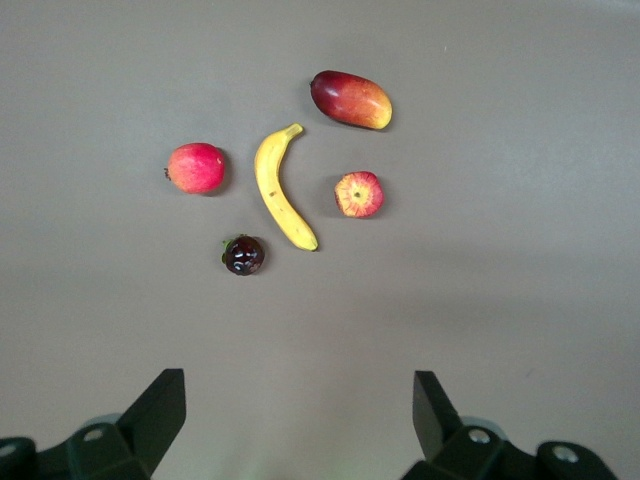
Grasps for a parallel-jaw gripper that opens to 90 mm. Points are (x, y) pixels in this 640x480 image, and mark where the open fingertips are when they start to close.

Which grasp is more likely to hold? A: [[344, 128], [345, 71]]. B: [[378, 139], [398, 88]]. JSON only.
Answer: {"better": "A", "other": "off_balance"}

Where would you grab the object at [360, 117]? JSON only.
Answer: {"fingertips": [[343, 130], [358, 71]]}

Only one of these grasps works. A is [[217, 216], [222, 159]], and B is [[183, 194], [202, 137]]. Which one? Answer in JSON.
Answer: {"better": "B", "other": "slips"}

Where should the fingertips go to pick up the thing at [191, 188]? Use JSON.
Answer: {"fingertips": [[195, 199], [199, 137]]}

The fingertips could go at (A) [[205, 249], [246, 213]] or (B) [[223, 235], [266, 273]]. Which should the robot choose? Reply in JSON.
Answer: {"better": "B", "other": "misses"}

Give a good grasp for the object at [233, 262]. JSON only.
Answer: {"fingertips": [[230, 233], [261, 273]]}

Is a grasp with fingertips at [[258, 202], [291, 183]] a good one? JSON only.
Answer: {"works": true}

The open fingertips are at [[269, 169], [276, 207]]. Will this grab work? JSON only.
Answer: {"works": false, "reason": "too_narrow"}

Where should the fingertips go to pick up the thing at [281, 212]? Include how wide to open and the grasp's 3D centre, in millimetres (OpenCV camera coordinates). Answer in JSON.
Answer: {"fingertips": [[257, 194], [292, 190]], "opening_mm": 55, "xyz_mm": [-74, -79, 596]}

